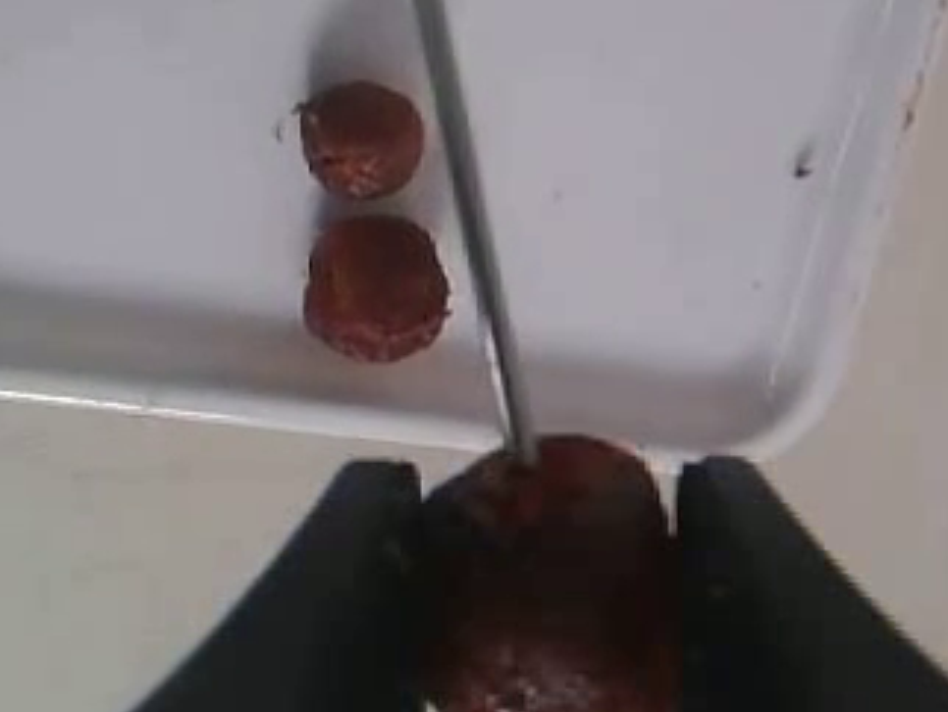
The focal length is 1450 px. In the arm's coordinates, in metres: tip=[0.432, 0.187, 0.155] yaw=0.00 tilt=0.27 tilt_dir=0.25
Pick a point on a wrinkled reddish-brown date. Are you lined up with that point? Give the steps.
Wrinkled reddish-brown date: at (549, 613)
Spot straight below the gripper: (555, 571)
Offset right in the image ≈ -0.003 m
Offset up in the image ≈ 0.002 m
Image right, in the arm's axes = (cos(yaw), sin(yaw)) = (cos(0.00), sin(0.00)) = (1.000, 0.000)
Image up, in the arm's axes = (-sin(yaw), cos(yaw)) = (0.000, 1.000)
Move = offset right * image right + offset up * image up = -0.003 * (1.000, 0.000) + 0.002 * (0.000, 1.000) = (-0.003, 0.002) m
Goal = tip + move = (0.432, 0.187) + (-0.003, 0.002) = (0.429, 0.189) m
Length of the move = sqrt((-0.003)^2 + 0.002^2) = 0.004 m
Lined up (within 0.02 m)? 0.004 < 0.02, so yes
